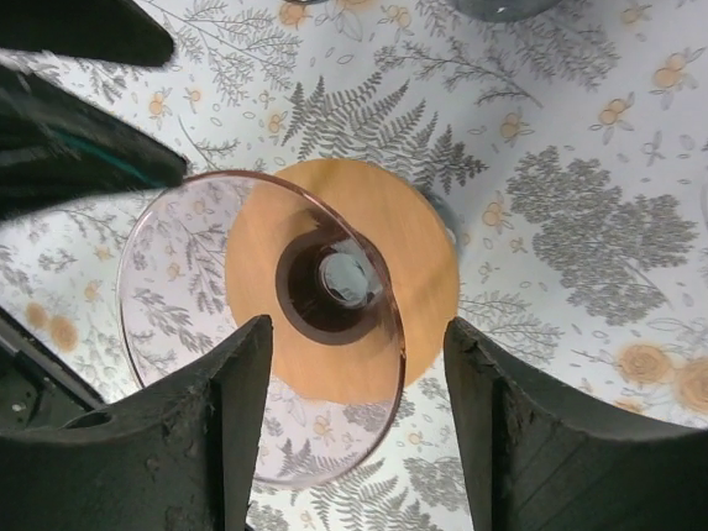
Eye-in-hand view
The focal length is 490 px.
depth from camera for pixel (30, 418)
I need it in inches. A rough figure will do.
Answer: ~21 inches
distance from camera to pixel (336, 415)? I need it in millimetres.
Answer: ~239 millimetres
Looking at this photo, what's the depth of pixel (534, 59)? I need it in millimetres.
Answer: ~310 millimetres
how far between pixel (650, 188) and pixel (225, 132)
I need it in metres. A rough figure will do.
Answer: ~0.32 metres
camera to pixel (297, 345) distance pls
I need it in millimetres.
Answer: ~246 millimetres
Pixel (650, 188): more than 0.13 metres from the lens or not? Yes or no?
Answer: yes
